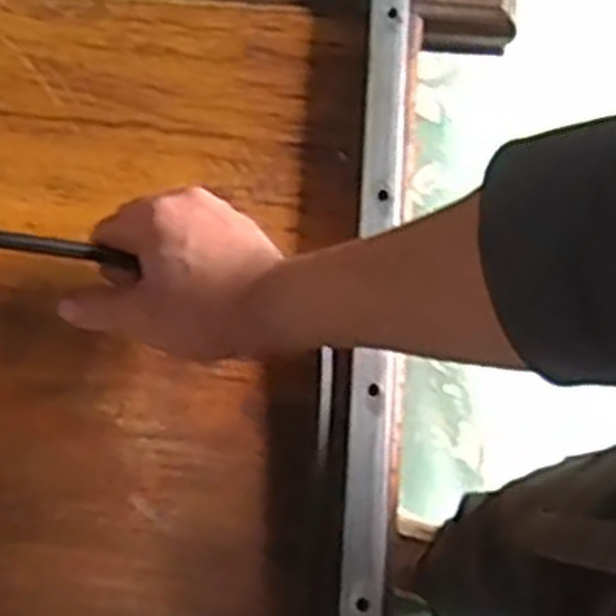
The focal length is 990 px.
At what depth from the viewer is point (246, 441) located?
650mm

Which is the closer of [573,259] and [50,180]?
[573,259]

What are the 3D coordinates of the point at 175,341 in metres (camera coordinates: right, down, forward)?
(-0.075, 0.019, 0.557)

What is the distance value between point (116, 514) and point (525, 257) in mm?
336

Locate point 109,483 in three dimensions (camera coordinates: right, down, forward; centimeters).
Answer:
(-12.9, 11.4, 63.5)

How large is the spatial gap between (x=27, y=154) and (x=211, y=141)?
129mm

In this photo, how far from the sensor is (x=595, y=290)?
0.416 m

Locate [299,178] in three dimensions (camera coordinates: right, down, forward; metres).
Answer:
(-0.007, -0.089, 0.686)

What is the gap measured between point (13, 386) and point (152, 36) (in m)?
0.265

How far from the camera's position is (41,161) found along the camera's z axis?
2.235ft

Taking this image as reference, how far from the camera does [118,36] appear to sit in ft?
2.296

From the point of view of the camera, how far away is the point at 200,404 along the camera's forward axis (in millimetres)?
648

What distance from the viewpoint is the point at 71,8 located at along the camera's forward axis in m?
0.703

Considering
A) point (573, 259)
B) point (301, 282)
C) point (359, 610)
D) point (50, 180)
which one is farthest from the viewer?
point (50, 180)

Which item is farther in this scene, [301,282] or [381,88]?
[381,88]

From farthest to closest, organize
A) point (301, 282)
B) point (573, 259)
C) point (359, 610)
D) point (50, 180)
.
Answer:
point (50, 180)
point (359, 610)
point (301, 282)
point (573, 259)

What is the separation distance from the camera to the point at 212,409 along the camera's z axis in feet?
2.126

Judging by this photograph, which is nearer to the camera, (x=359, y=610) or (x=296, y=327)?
(x=296, y=327)

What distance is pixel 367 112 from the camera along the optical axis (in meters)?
0.673

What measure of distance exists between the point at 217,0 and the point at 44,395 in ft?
1.007

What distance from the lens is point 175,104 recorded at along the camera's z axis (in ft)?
2.268

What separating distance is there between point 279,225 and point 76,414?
0.611ft

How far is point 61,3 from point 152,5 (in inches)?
2.61
